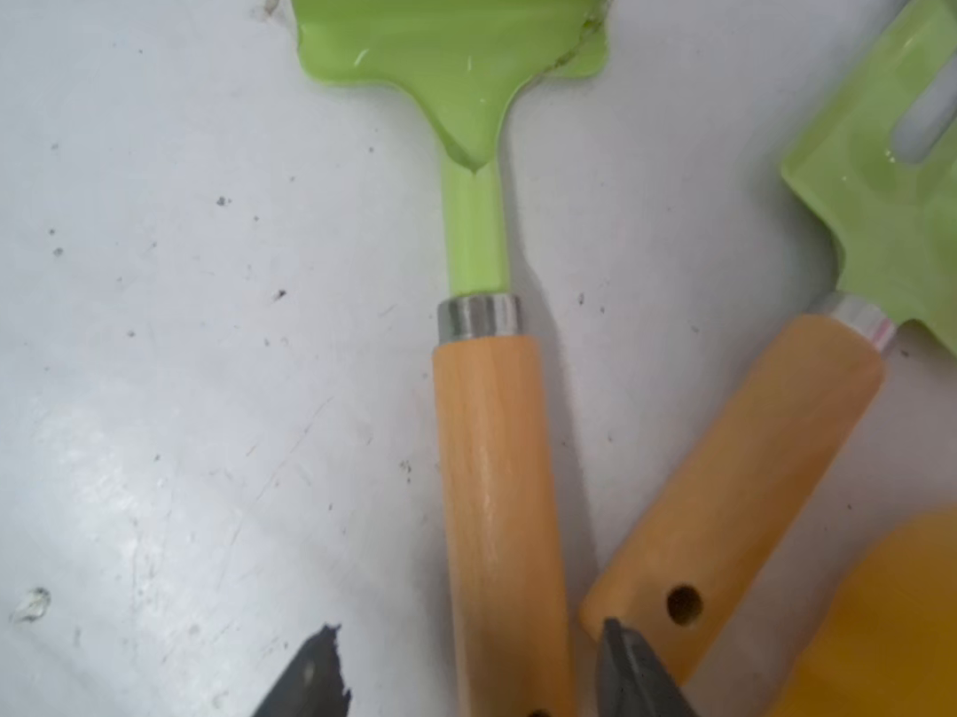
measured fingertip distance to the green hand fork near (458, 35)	119 millimetres.
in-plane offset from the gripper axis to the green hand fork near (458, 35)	Left by 6 millimetres; up by 82 millimetres.
